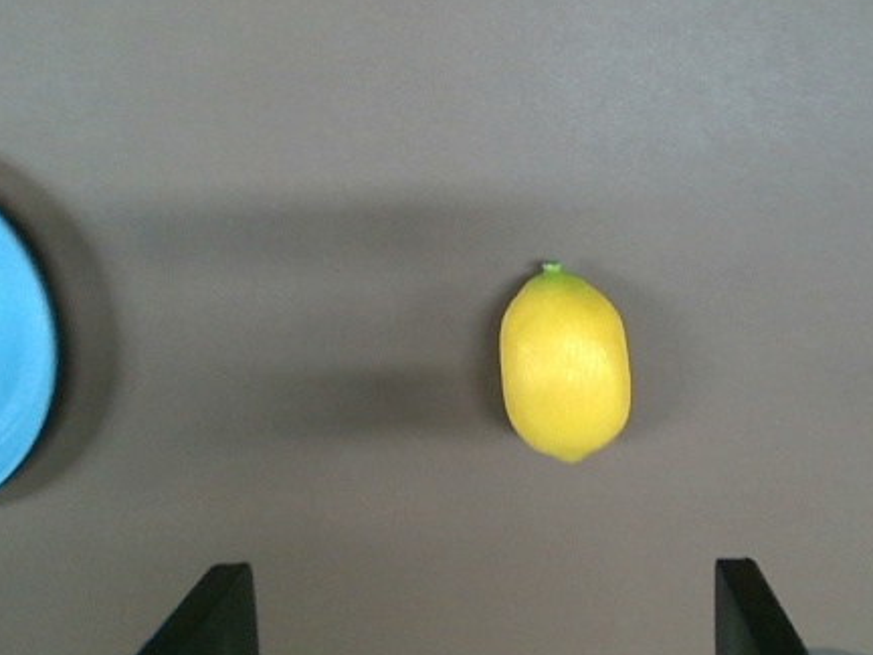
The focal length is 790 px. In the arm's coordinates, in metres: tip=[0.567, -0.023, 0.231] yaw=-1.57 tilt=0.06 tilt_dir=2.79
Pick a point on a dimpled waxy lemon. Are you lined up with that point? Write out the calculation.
Dimpled waxy lemon: pixel (566, 383)
Where the gripper would land: (518, 350)
Offset right in the picture ≈ 0.021 m
Offset up in the picture ≈ -0.013 m
Picture right, in the arm's axes = (cos(yaw), sin(yaw)) = (cos(-1.57), sin(-1.57)) = (0.001, -1.000)
Picture up, in the arm's axes = (-sin(yaw), cos(yaw)) = (1.000, 0.001)
Move = offset right × picture right + offset up × picture up = 0.021 × (0.001, -1.000) + (-0.013) × (1.000, 0.001) = (-0.013, -0.021) m
New position = tip + move = (0.567, -0.023) + (-0.013, -0.021) = (0.554, -0.044) m
Length of the move = √((-0.013)² + (-0.021)²) = 0.025 m
Lined up (within 0.02 m)? 0.025 ≥ 0.02, so no
